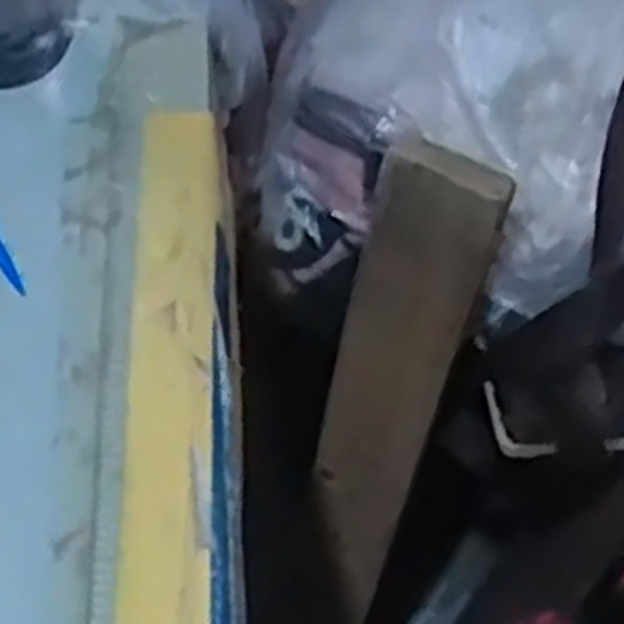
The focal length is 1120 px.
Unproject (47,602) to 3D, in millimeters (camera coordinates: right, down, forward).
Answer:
(-111, 122, 470)

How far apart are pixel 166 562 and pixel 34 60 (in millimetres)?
314

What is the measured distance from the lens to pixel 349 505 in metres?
0.825

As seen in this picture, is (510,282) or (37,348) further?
(510,282)

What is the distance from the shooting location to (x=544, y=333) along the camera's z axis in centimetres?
70.4

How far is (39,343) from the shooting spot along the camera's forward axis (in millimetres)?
547

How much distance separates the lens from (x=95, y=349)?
543mm

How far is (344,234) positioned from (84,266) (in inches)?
8.25

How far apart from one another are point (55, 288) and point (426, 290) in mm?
235

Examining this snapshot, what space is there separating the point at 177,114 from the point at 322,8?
0.698 ft

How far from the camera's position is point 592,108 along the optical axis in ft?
2.243

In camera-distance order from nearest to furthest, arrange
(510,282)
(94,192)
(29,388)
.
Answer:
(29,388) < (94,192) < (510,282)

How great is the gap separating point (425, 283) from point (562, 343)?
0.098 meters

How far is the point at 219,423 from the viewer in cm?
52.6

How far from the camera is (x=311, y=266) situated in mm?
756

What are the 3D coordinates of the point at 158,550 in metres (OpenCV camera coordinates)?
(-0.066, 0.102, 0.477)

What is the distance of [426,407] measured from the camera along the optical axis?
71.7 centimetres

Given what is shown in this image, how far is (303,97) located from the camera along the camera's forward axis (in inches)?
29.57

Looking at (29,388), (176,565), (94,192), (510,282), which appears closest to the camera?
(176,565)

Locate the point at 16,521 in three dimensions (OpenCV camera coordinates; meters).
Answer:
(-0.130, 0.093, 0.495)

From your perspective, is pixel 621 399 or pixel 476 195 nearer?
pixel 476 195

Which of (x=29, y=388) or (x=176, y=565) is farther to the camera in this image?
(x=29, y=388)
